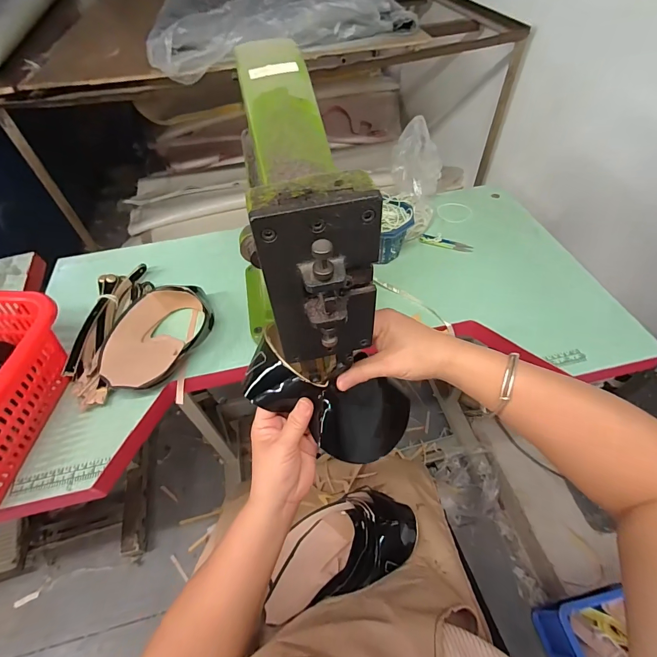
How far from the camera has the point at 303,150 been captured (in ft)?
0.899

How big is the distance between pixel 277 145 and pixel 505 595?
1.172 meters

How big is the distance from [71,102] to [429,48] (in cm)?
106.7

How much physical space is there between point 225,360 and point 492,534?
92.5cm

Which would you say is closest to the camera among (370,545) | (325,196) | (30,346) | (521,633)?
(325,196)

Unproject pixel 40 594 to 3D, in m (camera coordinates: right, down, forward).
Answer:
(-0.759, 0.702, 0.948)

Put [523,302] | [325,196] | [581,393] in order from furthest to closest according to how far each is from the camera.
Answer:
[523,302], [581,393], [325,196]

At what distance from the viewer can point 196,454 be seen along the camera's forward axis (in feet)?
3.818

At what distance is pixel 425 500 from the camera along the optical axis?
0.610 m

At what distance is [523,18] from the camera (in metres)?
1.124

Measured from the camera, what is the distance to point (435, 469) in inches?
44.19

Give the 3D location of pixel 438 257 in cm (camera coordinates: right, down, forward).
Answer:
(22.0, -14.2, 71.7)

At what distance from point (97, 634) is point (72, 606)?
9.6 centimetres

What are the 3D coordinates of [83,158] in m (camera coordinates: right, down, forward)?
(-1.195, -0.829, 1.750)

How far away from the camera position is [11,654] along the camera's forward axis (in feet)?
2.881

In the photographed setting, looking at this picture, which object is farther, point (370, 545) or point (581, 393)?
point (370, 545)

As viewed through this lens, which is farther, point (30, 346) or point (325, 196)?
point (30, 346)

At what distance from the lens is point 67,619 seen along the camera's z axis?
3.040 ft

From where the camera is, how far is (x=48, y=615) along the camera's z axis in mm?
926

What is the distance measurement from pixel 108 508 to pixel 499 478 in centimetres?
115.4

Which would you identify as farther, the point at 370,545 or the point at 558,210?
the point at 558,210

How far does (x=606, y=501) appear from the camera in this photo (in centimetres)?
28.0

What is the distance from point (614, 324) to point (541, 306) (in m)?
0.102
